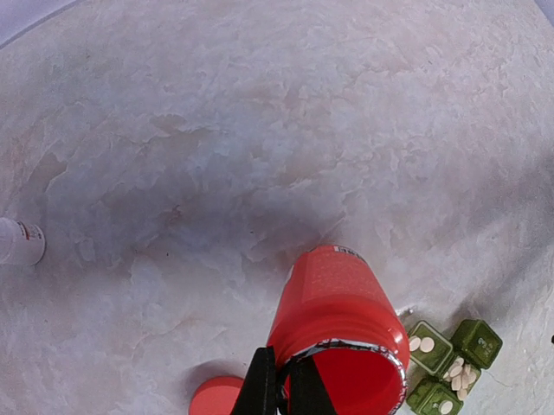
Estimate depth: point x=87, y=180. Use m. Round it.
0.20 metres.
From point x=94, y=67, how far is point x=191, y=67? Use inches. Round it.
4 inches.
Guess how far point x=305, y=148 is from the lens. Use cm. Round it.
22 centimetres.
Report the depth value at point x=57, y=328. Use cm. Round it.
18 centimetres.
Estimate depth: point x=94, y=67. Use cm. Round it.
22 centimetres.
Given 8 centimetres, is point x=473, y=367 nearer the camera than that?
No.
